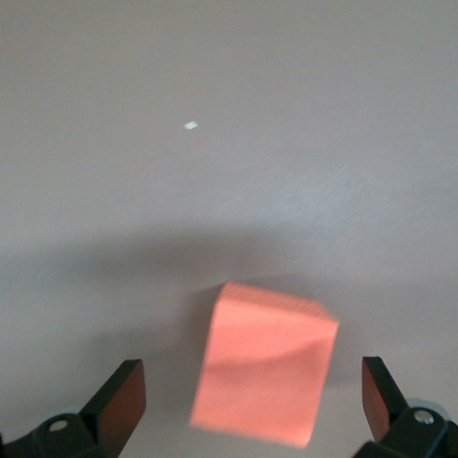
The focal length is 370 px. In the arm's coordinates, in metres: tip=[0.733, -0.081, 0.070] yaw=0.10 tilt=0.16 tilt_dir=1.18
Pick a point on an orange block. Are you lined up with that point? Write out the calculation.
Orange block: at (270, 339)
Spot straight below the gripper: (252, 350)
Offset right in the picture ≈ 0.010 m
Offset up in the picture ≈ 0.005 m
Picture right, in the arm's axes = (cos(yaw), sin(yaw)) = (cos(0.10), sin(0.10)) = (0.995, 0.100)
Picture up, in the arm's axes = (-sin(yaw), cos(yaw)) = (-0.100, 0.995)
Move = offset right × picture right + offset up × picture up = 0.010 × (0.995, 0.100) + 0.005 × (-0.100, 0.995) = (0.009, 0.006) m
New position = tip + move = (0.733, -0.081) + (0.009, 0.006) = (0.742, -0.075) m
Distance to move = √(0.009² + 0.006²) = 0.011 m
Lined up (within 0.02 m)? 0.011 < 0.02, so yes
